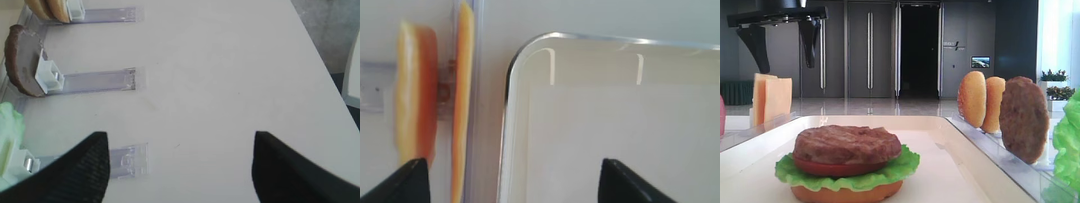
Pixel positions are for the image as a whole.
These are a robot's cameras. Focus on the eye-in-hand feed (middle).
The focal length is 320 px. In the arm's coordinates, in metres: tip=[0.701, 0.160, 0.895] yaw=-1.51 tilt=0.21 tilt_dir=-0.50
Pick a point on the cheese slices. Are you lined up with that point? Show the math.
Cheese slices: pixel (417, 105)
Spot straight below the gripper: (495, 109)
Gap right in the picture ≈ -0.038 m
Gap up in the picture ≈ 0.023 m
Picture right, in the arm's axes = (cos(yaw), sin(yaw)) = (cos(-1.51), sin(-1.51)) = (0.061, -0.998)
Picture up, in the arm's axes = (-sin(yaw), cos(yaw)) = (0.998, 0.061)
Move = gap right × picture right + gap up × picture up = -0.038 × (0.061, -0.998) + 0.023 × (0.998, 0.061) = (0.021, 0.039) m
New position = tip + move = (0.701, 0.160) + (0.021, 0.039) = (0.722, 0.199) m
Distance to move = √(0.021² + 0.039²) = 0.044 m
Lined up (within 0.02 m)? 0.044 ≥ 0.02, so no
